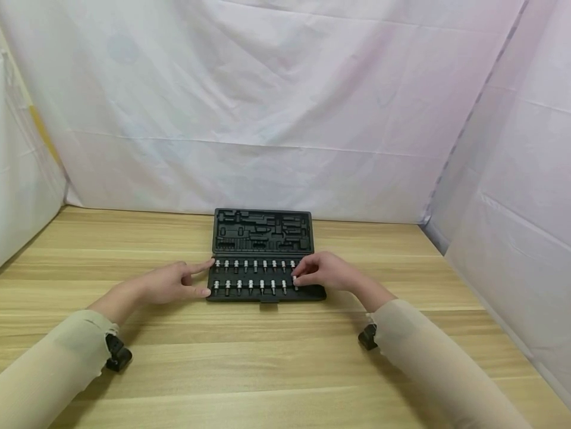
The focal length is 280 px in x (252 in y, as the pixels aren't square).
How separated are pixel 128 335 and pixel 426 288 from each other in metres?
0.61

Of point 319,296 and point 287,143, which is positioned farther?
point 287,143

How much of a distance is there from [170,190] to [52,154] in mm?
262

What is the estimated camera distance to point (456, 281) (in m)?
0.68

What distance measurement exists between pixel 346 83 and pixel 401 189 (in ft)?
1.15

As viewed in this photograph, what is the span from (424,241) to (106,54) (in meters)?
0.89

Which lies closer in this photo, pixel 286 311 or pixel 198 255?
pixel 286 311

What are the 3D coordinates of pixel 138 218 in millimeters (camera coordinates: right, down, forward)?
(-372, 10, 688)

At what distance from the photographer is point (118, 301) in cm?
39.6

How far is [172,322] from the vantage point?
1.575 ft

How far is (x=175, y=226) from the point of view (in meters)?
0.68

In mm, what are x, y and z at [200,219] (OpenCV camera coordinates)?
(-224, 14, 718)

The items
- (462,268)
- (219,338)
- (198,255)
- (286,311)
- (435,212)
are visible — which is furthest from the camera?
(435,212)

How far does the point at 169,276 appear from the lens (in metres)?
0.47

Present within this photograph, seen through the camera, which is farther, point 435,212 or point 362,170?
point 435,212

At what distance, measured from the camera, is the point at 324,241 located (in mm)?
749

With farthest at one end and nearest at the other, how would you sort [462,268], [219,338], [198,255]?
[462,268]
[198,255]
[219,338]

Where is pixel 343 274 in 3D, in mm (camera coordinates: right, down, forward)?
(103, 118, 495)

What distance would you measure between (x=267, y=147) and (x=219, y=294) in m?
0.40

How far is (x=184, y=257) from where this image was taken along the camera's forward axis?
0.60m

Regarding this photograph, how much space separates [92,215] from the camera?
67.0 cm

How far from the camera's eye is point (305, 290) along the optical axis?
1.877 feet

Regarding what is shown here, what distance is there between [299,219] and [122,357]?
1.519ft
